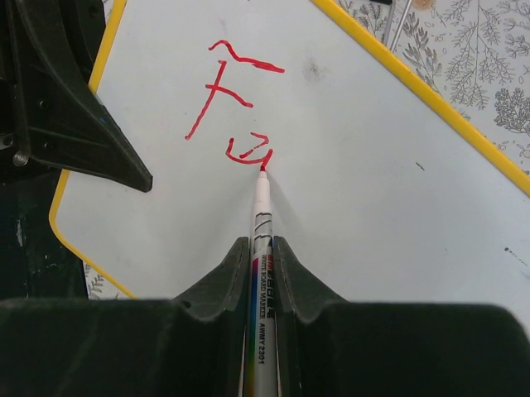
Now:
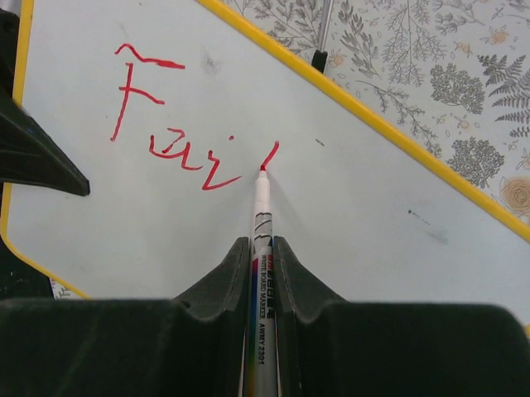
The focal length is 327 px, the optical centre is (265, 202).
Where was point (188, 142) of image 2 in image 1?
[270, 149]
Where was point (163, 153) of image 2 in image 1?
[240, 158]
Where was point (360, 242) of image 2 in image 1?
[446, 276]
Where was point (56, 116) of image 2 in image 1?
[134, 107]
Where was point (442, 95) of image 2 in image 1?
[506, 121]
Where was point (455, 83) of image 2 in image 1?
[521, 110]
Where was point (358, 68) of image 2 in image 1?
hidden
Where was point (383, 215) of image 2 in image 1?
[480, 251]
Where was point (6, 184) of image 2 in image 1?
[64, 170]
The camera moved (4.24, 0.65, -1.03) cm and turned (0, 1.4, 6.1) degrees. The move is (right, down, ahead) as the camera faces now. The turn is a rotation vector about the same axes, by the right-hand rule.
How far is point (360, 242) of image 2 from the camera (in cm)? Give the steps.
Same point in image 1: (446, 276)
Lens distortion: small
Without the rotation = (446, 276) rotated by (0, -1.4, -6.1) degrees = (442, 256)
Parallax in x = 442 - 360 = 82 px
Pixels from centre = 442 - 265 = 177 px
Depth = (focal length * move right - pixels from centre * move ahead) / parallax = (327 * 4.24 - 177 * (-1.03)) / 82 = (1386.48 - (-182.31)) / 82 = 1568.79 / 82 = 19.1 cm
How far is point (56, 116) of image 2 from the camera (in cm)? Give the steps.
Same point in image 1: (134, 107)
Lens distortion: small
Without the rotation = (134, 107) rotated by (0, -1.4, -6.1) degrees = (115, 121)
Parallax in x = 115 - 56 = 59 px
Pixels from centre = 115 - 265 = -150 px
Depth = (focal length * move right - pixels from centre * move ahead) / parallax = (327 * 4.24 - (-150) * (-1.03)) / 59 = (1386.48 - 154.5) / 59 = 1231.98 / 59 = 20.9 cm
